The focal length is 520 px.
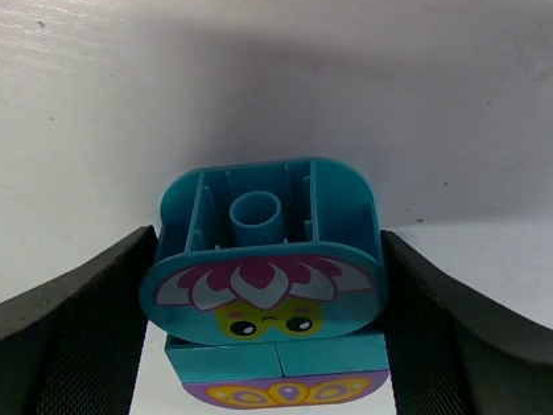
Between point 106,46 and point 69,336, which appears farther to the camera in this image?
point 106,46

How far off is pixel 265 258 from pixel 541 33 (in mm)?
78

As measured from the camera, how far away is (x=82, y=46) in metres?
0.113

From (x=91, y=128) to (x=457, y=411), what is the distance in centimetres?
10.2

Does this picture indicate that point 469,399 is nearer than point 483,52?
Yes

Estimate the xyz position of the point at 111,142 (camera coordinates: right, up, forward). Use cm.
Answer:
(-4.2, 1.7, 13.2)

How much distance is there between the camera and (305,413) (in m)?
0.238

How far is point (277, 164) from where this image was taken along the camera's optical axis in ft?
0.435

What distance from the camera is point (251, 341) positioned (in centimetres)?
13.3

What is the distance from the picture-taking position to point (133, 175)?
0.458 feet

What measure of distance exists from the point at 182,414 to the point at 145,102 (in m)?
0.167

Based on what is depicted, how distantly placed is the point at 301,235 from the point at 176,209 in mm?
34

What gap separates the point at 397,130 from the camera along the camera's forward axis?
128 mm

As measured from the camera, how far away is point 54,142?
0.132 meters

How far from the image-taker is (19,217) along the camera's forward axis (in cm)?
15.2

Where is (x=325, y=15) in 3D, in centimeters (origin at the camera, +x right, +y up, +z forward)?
(1.0, 4.1, 10.7)

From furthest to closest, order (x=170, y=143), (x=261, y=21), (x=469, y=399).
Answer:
(x=170, y=143) → (x=261, y=21) → (x=469, y=399)

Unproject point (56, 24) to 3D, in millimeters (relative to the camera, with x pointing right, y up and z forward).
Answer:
(-48, 40, 110)

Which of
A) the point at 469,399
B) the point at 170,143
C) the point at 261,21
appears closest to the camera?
the point at 469,399

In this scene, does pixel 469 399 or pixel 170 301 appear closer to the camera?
pixel 469 399

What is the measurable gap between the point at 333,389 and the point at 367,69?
0.093 m

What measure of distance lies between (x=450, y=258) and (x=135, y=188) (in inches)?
3.86

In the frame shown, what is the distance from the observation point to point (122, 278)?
0.386ft
